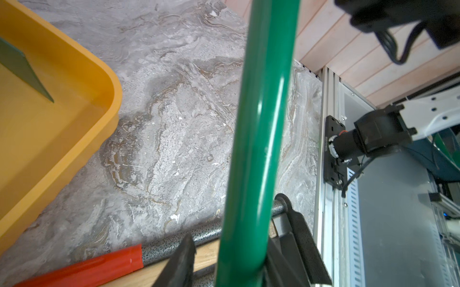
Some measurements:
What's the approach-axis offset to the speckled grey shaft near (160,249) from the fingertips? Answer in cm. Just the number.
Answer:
6.0
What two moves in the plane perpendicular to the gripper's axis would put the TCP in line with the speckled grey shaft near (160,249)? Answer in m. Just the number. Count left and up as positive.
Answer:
[+0.080, -0.106]
